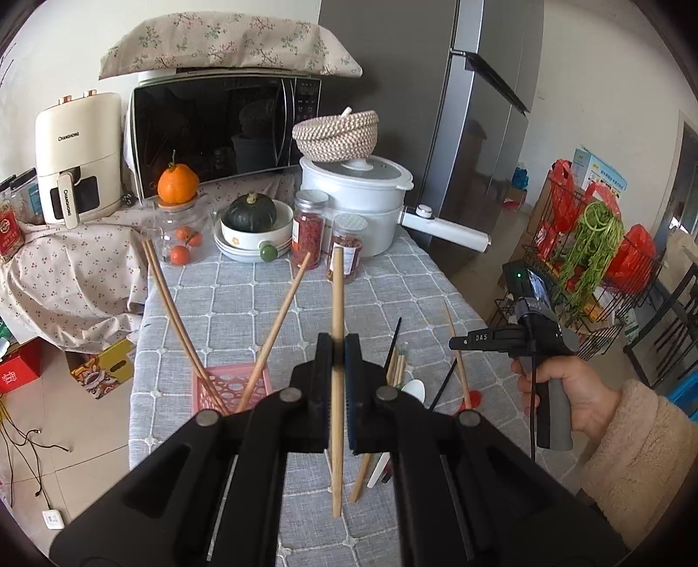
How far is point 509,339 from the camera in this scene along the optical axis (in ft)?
0.741

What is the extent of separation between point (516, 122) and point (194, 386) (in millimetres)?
1269

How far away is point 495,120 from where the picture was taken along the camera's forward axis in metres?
0.624

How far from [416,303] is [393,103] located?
541mm

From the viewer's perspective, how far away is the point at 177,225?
0.446 meters

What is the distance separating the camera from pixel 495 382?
348 millimetres

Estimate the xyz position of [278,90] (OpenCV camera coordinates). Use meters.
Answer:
(-0.135, -0.420, 0.498)

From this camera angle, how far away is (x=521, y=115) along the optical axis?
786 mm

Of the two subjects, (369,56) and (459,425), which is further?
(369,56)

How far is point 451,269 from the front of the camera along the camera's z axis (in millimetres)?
1026

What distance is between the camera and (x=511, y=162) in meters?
0.968

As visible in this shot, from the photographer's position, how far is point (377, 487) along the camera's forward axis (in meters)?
0.228

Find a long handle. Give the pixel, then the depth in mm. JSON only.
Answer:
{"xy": [452, 230], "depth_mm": 522}

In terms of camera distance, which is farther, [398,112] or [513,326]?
[398,112]

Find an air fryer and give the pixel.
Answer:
[78, 157]

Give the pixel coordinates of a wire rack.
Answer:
[638, 292]

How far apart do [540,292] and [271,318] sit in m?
0.385

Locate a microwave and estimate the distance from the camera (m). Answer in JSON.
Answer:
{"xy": [217, 127], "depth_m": 0.468}

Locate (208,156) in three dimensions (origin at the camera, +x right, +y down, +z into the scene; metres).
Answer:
(-0.280, -0.256, 0.496)

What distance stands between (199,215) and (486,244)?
1.982ft

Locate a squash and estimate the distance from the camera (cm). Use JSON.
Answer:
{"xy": [253, 227], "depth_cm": 48.4}

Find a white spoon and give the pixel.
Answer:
(412, 390)

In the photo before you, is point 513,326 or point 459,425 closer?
point 459,425
